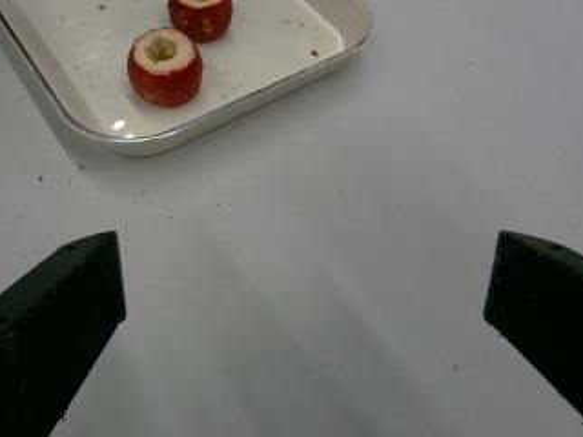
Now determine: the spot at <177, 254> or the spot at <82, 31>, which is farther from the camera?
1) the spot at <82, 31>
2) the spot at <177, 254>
1
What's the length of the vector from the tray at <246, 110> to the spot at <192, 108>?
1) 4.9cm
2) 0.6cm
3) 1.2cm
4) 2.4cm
4
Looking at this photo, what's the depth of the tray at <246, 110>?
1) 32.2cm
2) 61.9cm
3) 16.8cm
3
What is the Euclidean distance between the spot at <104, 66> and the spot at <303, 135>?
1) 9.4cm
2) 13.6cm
1
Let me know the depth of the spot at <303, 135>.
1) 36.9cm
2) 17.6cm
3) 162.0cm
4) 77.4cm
2
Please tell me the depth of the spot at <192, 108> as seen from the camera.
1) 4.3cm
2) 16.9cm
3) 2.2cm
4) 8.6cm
2
